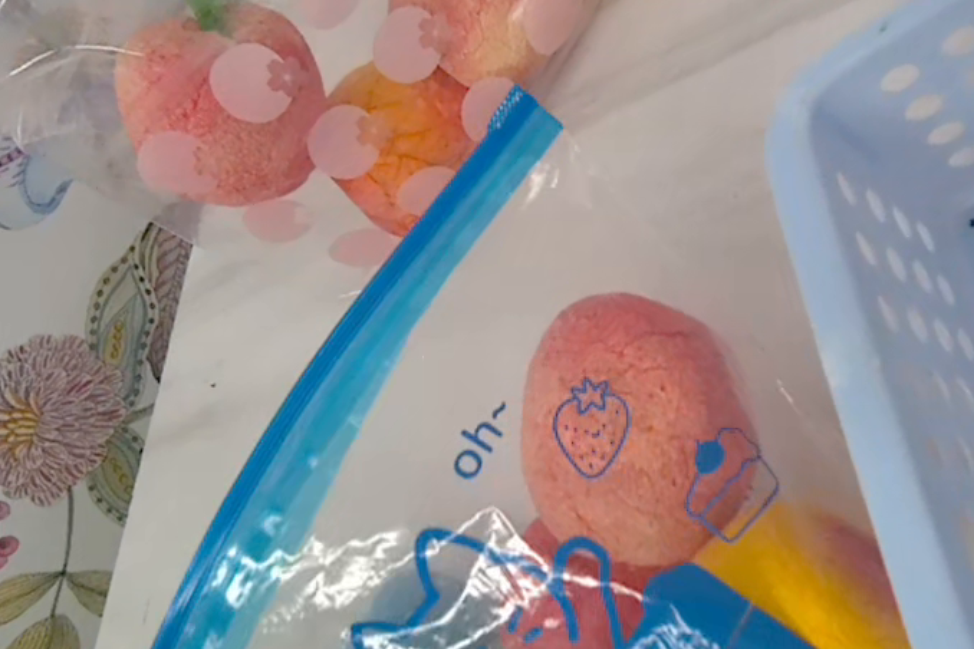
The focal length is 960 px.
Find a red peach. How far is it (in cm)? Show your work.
Pixel: (221, 96)
Edge pixels: (126, 131), (322, 85)
Size in the image = √((322 − 126)² + (131 − 85)²) = 201 px
True size ≈ 6.3 cm
Distance = focal length × true size / size in the image = 960 × 6.3 / 201 = 30.1 cm
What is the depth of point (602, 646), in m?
0.210
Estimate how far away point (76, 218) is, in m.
0.552
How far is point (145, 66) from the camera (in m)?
0.301
